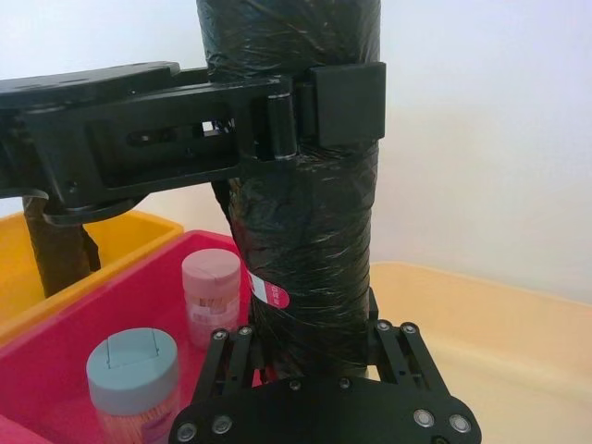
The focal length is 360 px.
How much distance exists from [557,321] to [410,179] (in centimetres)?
18.5

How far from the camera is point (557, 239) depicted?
34.6 cm

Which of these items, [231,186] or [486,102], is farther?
[486,102]

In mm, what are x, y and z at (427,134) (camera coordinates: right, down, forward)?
(127, -86, 354)

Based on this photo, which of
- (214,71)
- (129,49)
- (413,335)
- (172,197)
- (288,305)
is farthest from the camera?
(172,197)

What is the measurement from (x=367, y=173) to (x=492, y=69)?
0.276m

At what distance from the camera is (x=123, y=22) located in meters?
0.436

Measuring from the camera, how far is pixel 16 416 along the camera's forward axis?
237mm

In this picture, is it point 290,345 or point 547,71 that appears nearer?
point 290,345

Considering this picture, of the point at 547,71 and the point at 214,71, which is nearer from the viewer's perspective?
the point at 214,71

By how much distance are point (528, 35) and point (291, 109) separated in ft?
0.983

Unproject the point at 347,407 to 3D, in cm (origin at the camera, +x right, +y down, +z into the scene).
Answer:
(1.4, 5.4, 10.4)

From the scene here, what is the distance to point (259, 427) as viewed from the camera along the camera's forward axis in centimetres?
9.9

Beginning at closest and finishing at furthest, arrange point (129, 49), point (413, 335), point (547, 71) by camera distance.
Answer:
point (413, 335), point (547, 71), point (129, 49)

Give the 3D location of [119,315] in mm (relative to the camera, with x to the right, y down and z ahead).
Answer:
(-151, 80, 307)

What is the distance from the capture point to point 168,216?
0.529m

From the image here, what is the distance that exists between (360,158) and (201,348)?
0.919 feet

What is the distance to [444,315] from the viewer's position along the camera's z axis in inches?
13.81

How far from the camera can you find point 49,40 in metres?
0.491

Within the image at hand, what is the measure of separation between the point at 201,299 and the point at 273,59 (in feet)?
0.808

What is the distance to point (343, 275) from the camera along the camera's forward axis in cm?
12.0

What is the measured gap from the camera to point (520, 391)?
31.7 cm

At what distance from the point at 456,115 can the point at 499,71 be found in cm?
4.8
